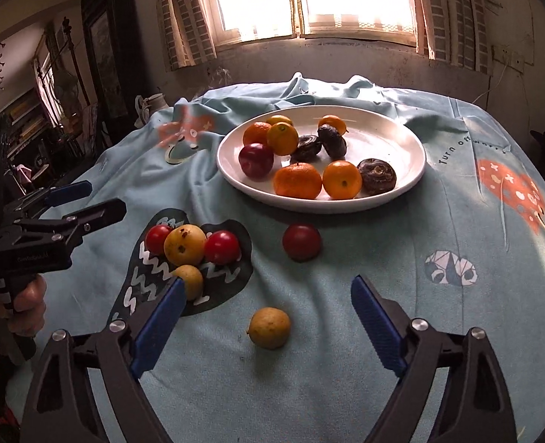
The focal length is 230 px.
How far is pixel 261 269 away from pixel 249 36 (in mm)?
1175

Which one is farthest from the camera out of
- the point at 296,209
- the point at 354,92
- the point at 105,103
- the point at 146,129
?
the point at 105,103

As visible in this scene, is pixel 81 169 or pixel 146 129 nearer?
pixel 146 129

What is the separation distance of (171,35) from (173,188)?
3.507ft

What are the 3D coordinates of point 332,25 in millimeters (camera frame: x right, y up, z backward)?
(268, 856, -714)

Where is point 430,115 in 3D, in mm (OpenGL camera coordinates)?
(261, 171, -284)

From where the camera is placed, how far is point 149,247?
0.197 m

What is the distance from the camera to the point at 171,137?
381 mm

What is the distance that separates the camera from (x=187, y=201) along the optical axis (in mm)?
244

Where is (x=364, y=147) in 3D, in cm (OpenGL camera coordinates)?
(12.5, 9.9, -28.5)

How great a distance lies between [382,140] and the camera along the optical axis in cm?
29.1

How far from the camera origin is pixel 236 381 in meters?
0.123

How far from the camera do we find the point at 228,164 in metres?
0.263

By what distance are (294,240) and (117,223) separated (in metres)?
0.235

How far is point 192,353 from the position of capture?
140 millimetres

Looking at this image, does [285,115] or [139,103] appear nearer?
[285,115]

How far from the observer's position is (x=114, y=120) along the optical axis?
1387 millimetres

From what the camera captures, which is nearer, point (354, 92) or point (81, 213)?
point (81, 213)

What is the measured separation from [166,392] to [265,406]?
7.1cm

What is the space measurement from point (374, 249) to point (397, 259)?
22 millimetres

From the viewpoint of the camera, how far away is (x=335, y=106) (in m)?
0.339

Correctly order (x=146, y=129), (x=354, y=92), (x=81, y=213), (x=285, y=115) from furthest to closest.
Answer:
(x=354, y=92) > (x=146, y=129) > (x=285, y=115) > (x=81, y=213)

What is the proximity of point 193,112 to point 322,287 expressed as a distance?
1.306 feet
